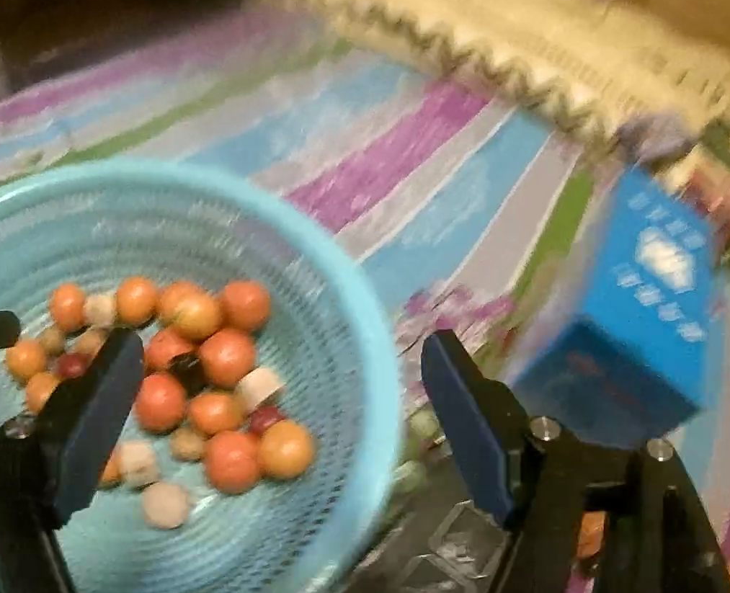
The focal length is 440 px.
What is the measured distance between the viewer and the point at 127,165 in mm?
297

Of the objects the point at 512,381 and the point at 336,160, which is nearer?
the point at 512,381

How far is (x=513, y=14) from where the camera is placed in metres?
0.791

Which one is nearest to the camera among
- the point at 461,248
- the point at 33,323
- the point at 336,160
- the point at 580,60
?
the point at 33,323

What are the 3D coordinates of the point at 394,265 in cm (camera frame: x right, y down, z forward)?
(2.8, -2.9, 42.1)

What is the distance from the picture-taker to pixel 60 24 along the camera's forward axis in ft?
2.659

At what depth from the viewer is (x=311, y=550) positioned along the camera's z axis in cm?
17.5

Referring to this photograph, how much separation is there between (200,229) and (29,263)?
15.1cm

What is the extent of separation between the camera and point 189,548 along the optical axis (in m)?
0.236

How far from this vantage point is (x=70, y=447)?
6.6 cm

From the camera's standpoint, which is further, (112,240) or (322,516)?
(112,240)

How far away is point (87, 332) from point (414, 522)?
0.271 meters

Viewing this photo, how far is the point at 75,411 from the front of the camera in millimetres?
74

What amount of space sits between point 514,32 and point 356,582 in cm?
91.8

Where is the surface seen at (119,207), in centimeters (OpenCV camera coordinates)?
(-19.3, -6.8, 30.6)

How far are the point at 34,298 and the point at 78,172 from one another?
4.59 inches

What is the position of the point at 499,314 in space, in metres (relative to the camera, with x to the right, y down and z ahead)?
(0.128, 0.020, 0.409)

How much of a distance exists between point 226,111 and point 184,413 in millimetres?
406

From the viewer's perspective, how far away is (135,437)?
274 millimetres

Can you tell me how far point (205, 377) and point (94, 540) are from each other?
144mm

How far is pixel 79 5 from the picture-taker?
0.892 m

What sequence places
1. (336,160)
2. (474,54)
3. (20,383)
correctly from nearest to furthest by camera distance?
(20,383), (336,160), (474,54)

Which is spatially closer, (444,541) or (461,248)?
(444,541)
